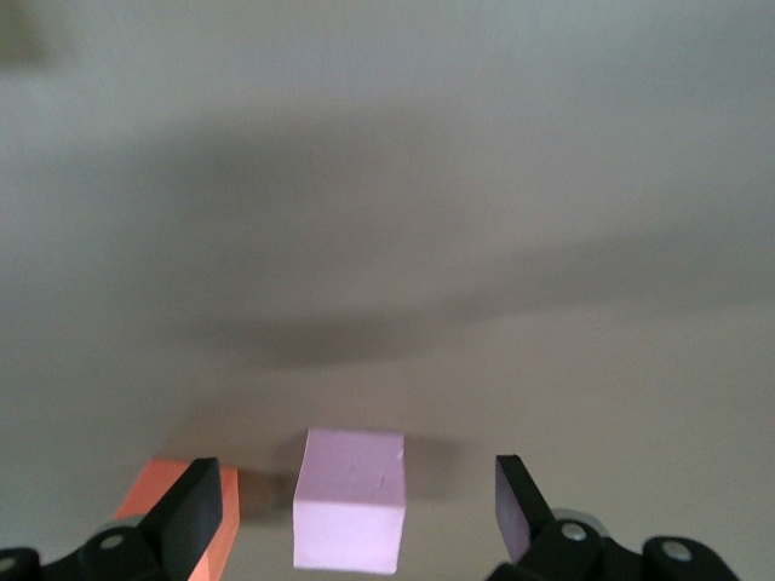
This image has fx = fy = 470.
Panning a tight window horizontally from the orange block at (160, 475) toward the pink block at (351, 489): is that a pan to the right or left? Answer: right
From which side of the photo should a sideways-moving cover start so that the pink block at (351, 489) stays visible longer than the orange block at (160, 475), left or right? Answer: left
